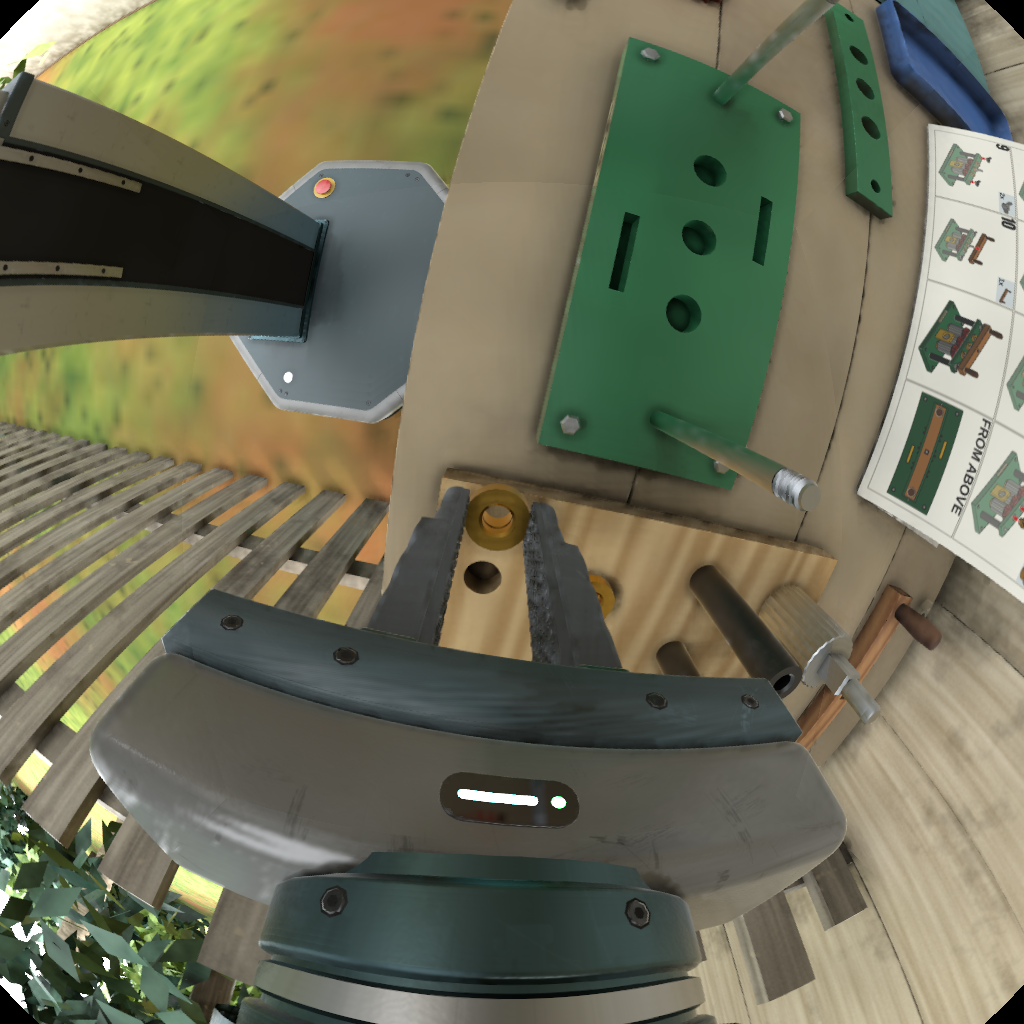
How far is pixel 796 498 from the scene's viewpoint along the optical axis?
0.102 meters

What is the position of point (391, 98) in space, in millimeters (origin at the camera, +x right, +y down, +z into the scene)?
(-325, -1114, 705)

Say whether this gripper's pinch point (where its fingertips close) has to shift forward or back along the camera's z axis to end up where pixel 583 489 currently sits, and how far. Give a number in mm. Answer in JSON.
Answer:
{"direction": "forward", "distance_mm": 60}

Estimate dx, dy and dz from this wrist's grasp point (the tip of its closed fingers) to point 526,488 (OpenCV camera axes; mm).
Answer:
(16, -17, 45)

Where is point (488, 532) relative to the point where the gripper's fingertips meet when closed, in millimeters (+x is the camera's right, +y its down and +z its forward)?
(-4, 7, -4)

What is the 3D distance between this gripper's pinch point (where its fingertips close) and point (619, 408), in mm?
94

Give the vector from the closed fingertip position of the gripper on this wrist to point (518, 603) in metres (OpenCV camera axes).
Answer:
(0.012, 0.057, 0.062)

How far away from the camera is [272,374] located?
73.5 centimetres

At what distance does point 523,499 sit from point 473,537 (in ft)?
0.101

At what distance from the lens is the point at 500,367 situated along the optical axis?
240mm

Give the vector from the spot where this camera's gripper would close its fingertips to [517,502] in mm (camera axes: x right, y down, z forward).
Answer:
(10, -7, -10)

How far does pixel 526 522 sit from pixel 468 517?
0.092ft

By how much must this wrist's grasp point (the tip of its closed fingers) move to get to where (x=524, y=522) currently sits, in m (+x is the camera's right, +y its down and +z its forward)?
(0.013, 0.002, -0.006)

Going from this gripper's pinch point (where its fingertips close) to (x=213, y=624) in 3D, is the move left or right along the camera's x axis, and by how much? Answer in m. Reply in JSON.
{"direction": "left", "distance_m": 0.049}

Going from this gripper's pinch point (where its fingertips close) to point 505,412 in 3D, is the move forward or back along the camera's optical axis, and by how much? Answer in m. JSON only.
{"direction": "forward", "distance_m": 0.042}

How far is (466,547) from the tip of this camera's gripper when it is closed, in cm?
5.5

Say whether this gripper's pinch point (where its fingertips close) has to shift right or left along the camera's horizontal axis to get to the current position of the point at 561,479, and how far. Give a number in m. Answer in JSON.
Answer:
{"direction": "right", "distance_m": 0.039}

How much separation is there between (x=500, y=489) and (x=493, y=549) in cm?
3.1

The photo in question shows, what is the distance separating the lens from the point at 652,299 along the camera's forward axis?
0.205 metres

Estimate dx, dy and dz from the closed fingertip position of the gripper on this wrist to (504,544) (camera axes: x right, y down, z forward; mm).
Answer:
(4, 13, -2)
